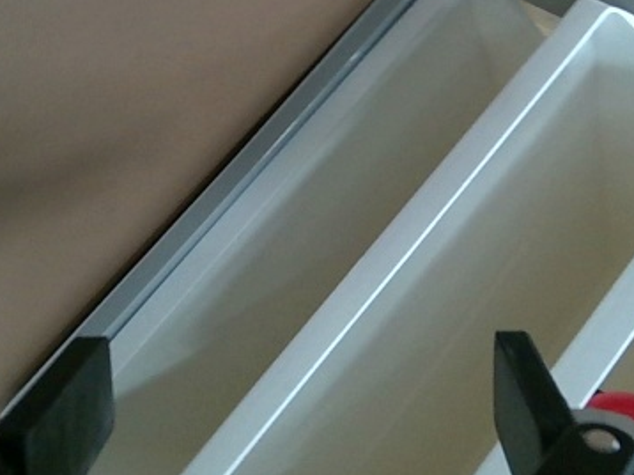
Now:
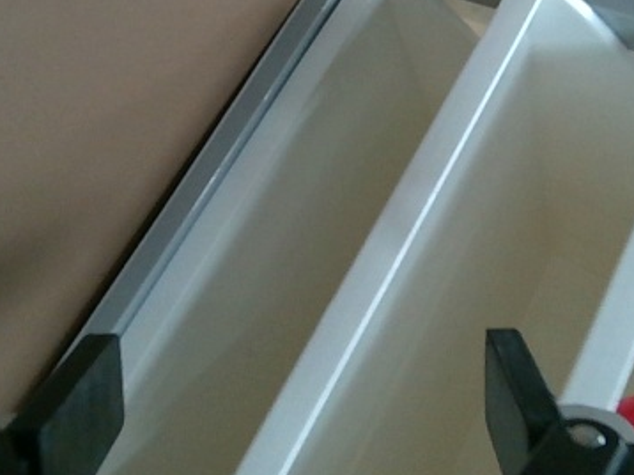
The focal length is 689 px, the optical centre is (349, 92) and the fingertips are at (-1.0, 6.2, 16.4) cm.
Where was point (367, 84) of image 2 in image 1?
[438, 72]
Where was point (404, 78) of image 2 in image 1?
[477, 73]
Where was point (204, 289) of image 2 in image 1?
[254, 237]
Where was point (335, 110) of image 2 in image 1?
[403, 92]
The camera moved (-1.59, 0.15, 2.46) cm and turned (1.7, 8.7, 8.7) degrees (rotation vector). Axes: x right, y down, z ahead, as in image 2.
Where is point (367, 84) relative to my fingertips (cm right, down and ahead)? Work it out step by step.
Same point in image 1: (438, 72)
Lens distortion: small
Corrected for the turn = (438, 72) rotated by (-1.7, -8.7, -8.7) degrees = (331, 87)
Disparity in x = 331 - 367 = -36 px
Pixels from centre = 331 - 349 = -18 px
Depth = (focal length * move right - pixels from centre * move ahead) / disparity = (689 * (-1.59) - (-18) * 2.46) / (-36) = (-1095.51 - (-44.28)) / (-36) = -1051.23 / (-36) = 29.2 cm
Right of the camera = (x - centre x) * depth / focal length = (367 - 349) * 29.2 / 689 = 0.8 cm
Down from the camera = (y - centre y) * depth / focal length = (84 - 92) * 29.2 / 689 = -0.3 cm
Offset = (right, down, depth) - fingertips = (0.8, -0.3, 29.2) - (-1.0, 6.2, 16.4) = (1.8, -6.5, 12.8) cm
Would the fingertips close on that exact spot? no
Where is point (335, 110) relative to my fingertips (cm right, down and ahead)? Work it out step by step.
Same point in image 1: (403, 92)
Lens distortion: small
Corrected for the turn = (403, 92) rotated by (-1.7, -8.7, -8.7) degrees = (300, 112)
Disparity in x = 300 - 335 = -35 px
Pixels from centre = 300 - 349 = -49 px
Depth = (focal length * move right - pixels from centre * move ahead) / disparity = (689 * (-1.59) - (-49) * 2.46) / (-35) = (-1095.51 - (-120.54)) / (-35) = -974.97 / (-35) = 27.9 cm
Right of the camera = (x - centre x) * depth / focal length = (335 - 349) * 27.9 / 689 = -0.6 cm
Down from the camera = (y - centre y) * depth / focal length = (110 - 92) * 27.9 / 689 = 0.7 cm
Offset = (right, down, depth) - fingertips = (-0.6, 0.7, 27.9) - (-1.0, 6.2, 16.4) = (0.4, -5.5, 11.5) cm
Would the fingertips close on that exact spot? no
